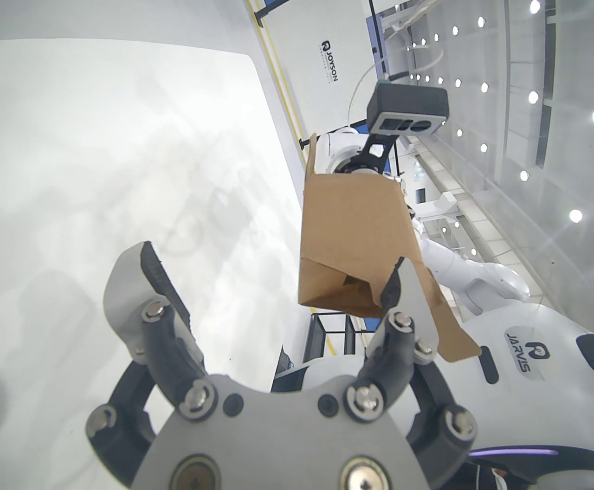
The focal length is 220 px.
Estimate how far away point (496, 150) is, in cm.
419.3
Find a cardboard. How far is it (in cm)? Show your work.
Location: (358, 227)
Endpoints: (298, 292), (414, 235)
Size in pixels = sqrt((414 - 298)^2 + (292 - 235)^2) = 129 px
Physical size: about 10.0 cm
Depth = focal length * physical size / size in pixels = 220 * 10.0 / 129 = 17.1 cm
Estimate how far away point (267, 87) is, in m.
2.357
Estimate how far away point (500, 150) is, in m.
4.103
